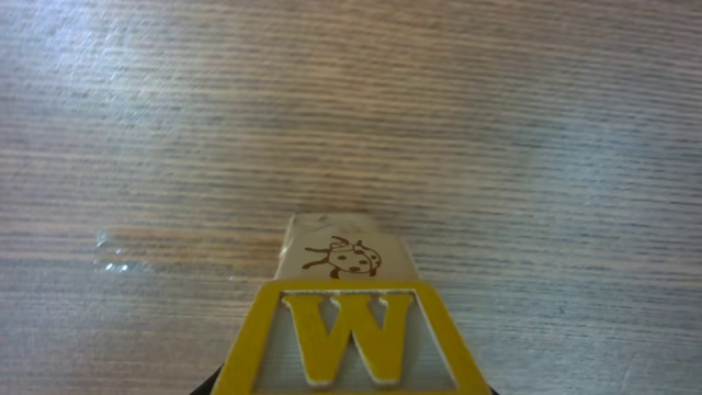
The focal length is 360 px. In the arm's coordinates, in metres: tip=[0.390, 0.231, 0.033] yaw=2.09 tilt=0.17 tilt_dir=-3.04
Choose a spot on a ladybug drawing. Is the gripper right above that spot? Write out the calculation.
Ladybug drawing: at (352, 258)
Going straight down, the gripper lands at: (340, 258)
Gap right in the image ≈ 0.001 m
Gap up in the image ≈ 0.021 m
Image right, in the arm's axes = (cos(yaw), sin(yaw)) = (cos(2.09), sin(2.09)) = (-0.496, 0.868)
Image up, in the arm's axes = (-sin(yaw), cos(yaw)) = (-0.868, -0.496)
Move = gap right · image right + gap up · image up = 0.001 · (-0.496, 0.868) + 0.021 · (-0.868, -0.496) = (-0.019, -0.010) m
New position = tip + move = (0.390, 0.231) + (-0.019, -0.010) = (0.371, 0.221) m
Distance to move = √((-0.019)² + (-0.010)²) = 0.021 m
Lined up (within 0.02 m)? 0.021 ≥ 0.02, so no
